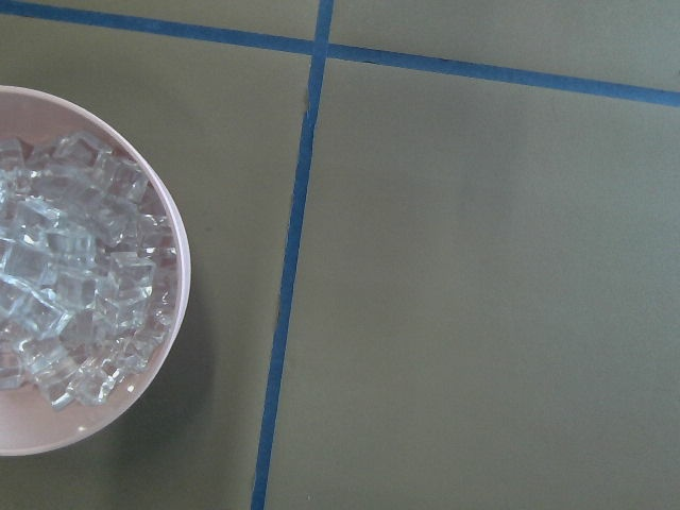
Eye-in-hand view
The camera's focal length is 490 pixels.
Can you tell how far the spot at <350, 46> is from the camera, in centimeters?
35.3
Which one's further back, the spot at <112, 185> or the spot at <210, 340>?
spot at <210, 340>
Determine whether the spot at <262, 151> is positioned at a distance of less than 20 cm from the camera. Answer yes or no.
No
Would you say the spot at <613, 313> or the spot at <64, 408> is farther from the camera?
spot at <613, 313>
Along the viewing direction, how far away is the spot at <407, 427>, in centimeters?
36.6
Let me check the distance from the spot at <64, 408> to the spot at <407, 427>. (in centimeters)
23.3
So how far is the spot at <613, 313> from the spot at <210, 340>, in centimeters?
29.8
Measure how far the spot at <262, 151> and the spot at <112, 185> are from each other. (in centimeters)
10.5
